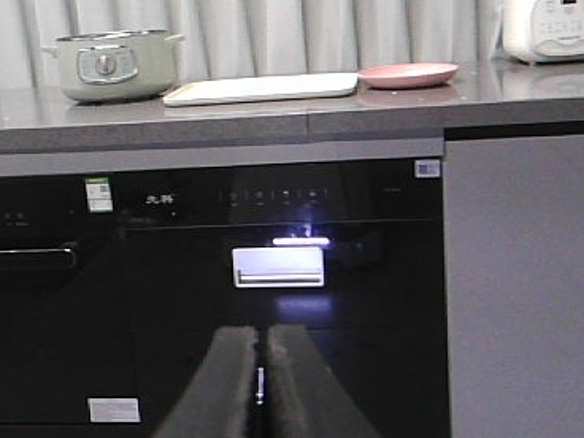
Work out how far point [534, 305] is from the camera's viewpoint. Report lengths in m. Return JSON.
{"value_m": 1.413}
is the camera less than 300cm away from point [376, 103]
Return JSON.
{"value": true}
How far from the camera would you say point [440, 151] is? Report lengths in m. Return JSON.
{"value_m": 1.348}
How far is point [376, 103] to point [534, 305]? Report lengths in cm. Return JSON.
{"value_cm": 45.1}
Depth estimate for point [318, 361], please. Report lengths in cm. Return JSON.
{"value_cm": 10.5}
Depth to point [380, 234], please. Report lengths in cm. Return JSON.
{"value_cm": 140.5}
